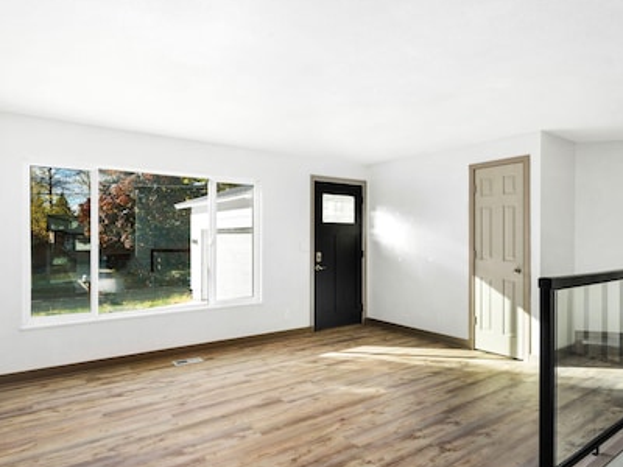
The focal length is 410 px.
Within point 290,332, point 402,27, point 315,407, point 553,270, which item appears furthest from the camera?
point 290,332

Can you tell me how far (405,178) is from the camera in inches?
231

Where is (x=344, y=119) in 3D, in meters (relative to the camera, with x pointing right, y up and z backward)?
(0.30, 1.07, -3.98)

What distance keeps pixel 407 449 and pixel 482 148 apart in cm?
362

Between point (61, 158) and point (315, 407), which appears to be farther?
point (61, 158)

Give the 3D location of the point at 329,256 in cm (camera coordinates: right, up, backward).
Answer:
(23, -34, -595)

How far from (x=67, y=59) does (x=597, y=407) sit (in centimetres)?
433

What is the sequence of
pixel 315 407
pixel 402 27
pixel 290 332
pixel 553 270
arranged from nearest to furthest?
pixel 402 27 → pixel 315 407 → pixel 553 270 → pixel 290 332

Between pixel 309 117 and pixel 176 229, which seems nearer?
pixel 309 117

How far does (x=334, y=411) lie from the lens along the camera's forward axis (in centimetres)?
309

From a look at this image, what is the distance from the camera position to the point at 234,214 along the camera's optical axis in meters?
5.18

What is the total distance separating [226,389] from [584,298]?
3878 mm

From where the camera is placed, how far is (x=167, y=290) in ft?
15.0

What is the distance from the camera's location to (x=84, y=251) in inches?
157

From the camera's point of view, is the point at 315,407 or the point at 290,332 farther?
the point at 290,332

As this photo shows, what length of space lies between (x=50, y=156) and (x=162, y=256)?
1.48 m

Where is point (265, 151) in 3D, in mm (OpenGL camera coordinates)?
(-611, 1041, -5323)

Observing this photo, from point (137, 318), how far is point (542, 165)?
455cm

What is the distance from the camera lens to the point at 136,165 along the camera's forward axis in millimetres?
4302

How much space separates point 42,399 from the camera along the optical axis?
3.17 m

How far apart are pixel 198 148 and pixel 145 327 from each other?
6.90ft

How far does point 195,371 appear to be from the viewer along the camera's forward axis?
3965mm

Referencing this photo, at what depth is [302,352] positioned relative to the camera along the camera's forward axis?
4.72 meters
